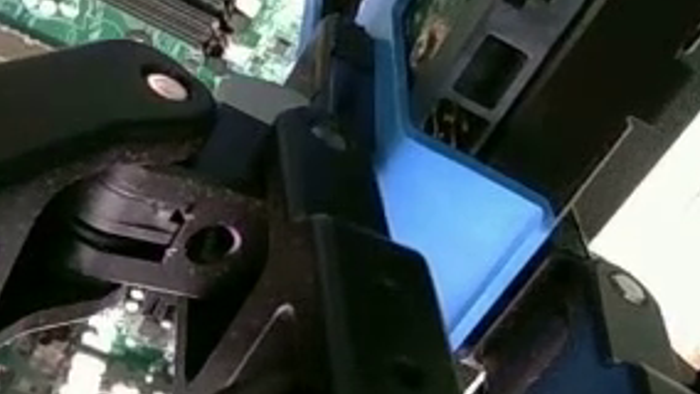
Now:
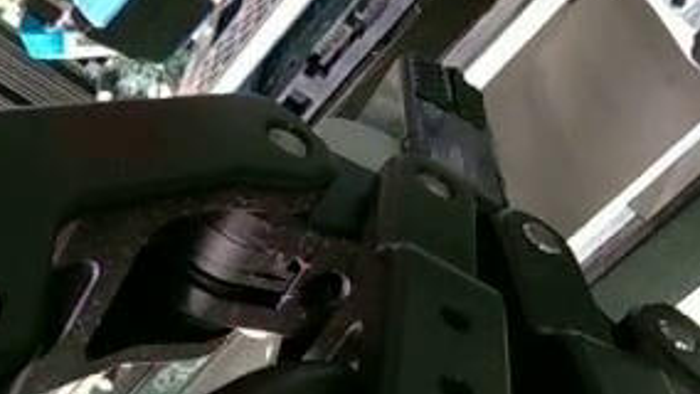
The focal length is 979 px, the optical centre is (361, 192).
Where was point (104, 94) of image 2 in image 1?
out of view
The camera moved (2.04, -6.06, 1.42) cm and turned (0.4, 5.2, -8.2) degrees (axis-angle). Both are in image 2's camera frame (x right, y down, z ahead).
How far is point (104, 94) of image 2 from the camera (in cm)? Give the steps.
Match in image 1: out of view, so can't triangulate
Depth ≈ 35.1 cm
